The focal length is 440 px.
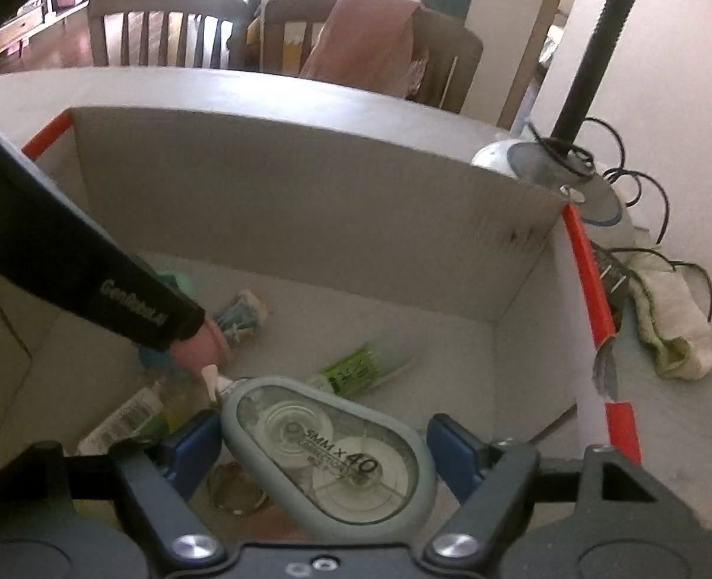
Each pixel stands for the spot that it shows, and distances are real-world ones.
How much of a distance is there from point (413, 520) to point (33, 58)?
139.27 inches

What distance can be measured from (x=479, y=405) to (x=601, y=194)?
0.887 ft

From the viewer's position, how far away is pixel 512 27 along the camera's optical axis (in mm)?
1555

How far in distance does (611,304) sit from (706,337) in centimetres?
16.9

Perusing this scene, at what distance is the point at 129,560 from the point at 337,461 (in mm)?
74

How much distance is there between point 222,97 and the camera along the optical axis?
0.421 metres

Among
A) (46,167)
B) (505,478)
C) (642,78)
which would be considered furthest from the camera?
(642,78)

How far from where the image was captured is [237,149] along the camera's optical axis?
21.5 cm

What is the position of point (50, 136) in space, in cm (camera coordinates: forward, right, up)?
(17.0, -14.7, 7.8)

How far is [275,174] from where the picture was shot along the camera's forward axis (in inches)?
8.83

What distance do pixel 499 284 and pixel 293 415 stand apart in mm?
171

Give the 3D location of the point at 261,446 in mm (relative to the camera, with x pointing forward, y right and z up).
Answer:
(118, -26, -44)

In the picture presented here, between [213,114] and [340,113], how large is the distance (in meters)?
0.258

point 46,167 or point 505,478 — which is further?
point 46,167

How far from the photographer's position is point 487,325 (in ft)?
0.907

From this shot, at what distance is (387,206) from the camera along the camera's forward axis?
0.759 ft

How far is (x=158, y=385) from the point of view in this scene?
0.168m

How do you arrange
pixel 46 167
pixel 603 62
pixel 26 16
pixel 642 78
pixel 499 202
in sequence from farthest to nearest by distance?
1. pixel 26 16
2. pixel 642 78
3. pixel 603 62
4. pixel 499 202
5. pixel 46 167

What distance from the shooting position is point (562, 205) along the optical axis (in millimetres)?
210

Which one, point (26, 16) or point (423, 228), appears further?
point (26, 16)

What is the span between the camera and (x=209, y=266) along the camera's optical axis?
269 millimetres

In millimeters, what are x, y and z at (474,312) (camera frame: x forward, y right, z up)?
(273, 75, -14)

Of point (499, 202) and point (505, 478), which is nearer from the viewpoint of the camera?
point (505, 478)
